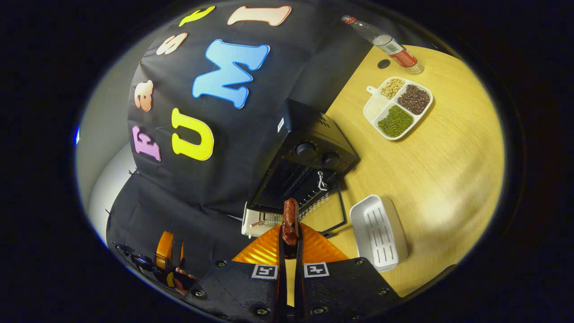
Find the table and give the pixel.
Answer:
(448, 148)

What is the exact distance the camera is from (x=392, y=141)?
9.17 inches

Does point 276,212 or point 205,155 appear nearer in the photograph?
point 276,212

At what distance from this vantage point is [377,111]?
278 millimetres

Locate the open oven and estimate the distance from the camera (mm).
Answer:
[309, 154], 272 mm

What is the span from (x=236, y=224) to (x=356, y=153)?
0.998 metres

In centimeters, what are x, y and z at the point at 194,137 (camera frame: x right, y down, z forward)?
(-49.9, -16.1, 62.8)

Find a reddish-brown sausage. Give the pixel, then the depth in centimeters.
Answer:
(290,222), 10.8 centimeters

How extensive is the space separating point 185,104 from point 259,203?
2.070ft

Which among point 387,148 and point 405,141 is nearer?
point 405,141

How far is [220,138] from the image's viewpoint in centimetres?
63.7

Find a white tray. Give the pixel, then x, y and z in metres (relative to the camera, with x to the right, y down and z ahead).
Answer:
(378, 231), at (0.158, 0.133, 0.191)

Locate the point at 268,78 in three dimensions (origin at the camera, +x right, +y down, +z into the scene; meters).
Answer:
(-0.078, -0.373, 0.450)

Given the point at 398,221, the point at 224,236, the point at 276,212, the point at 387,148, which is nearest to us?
the point at 398,221

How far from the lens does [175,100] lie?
1.584 ft

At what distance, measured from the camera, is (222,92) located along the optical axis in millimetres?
489

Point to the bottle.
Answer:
(385, 43)

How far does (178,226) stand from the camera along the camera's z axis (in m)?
0.847

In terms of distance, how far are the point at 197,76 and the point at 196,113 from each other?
20.6cm

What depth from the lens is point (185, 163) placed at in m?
0.724

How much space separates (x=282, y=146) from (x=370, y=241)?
0.266m

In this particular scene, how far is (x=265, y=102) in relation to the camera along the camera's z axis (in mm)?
522
